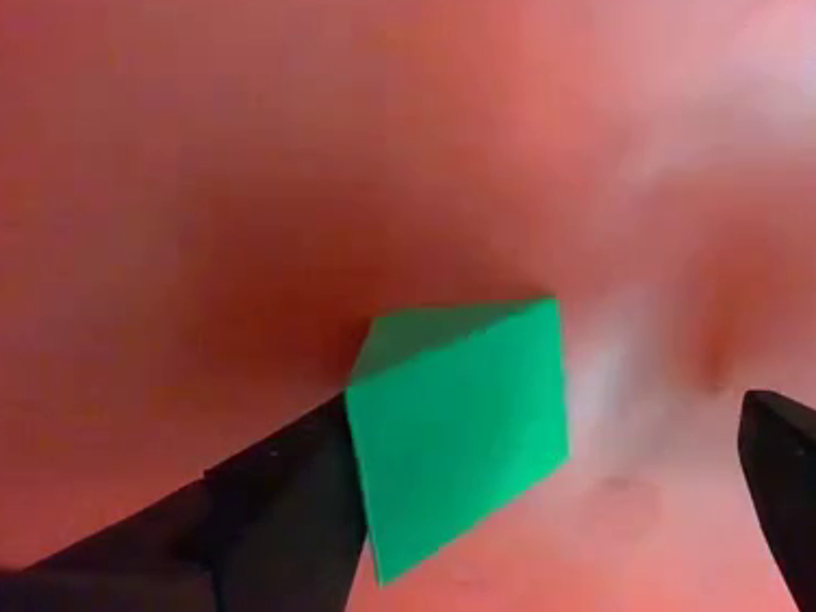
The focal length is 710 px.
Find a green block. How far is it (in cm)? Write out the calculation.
Location: (454, 396)
Opposite edges: (449, 309), (465, 529)
Apparent size = √((465 - 449)² + (529 - 309)²) = 221 px
Physical size ≈ 3.3 cm
Depth = focal length · physical size / apparent size = 710 · 3.3 / 221 = 10.6 cm
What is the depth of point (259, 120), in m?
0.107
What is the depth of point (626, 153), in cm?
10.9
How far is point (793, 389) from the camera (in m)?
0.123
